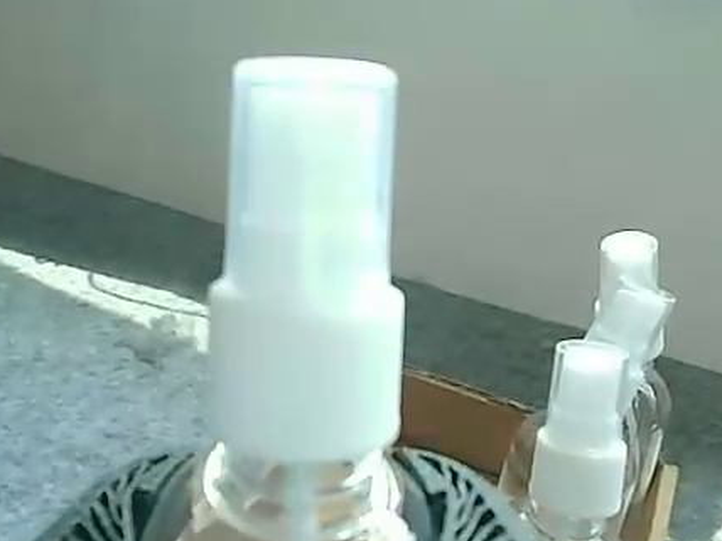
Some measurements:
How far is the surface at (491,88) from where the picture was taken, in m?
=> 0.463 meters
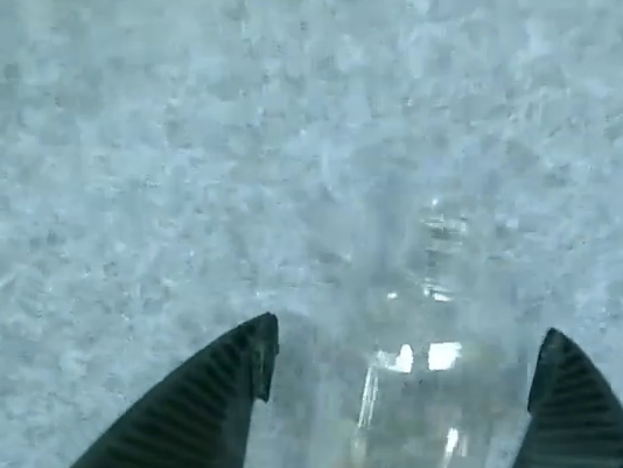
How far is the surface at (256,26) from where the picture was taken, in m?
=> 0.105 meters
